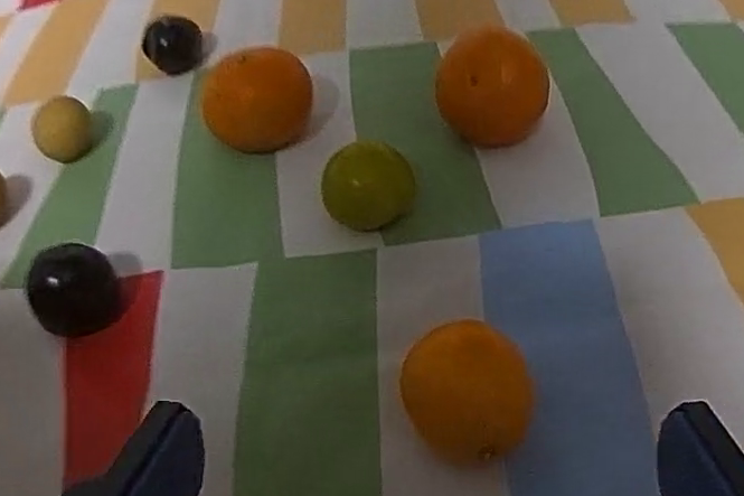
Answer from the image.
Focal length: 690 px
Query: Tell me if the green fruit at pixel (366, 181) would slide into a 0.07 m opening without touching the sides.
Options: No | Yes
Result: Yes
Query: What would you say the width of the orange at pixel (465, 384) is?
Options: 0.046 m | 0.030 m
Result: 0.030 m
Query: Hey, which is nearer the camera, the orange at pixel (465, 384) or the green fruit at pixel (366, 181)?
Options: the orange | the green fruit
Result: the orange
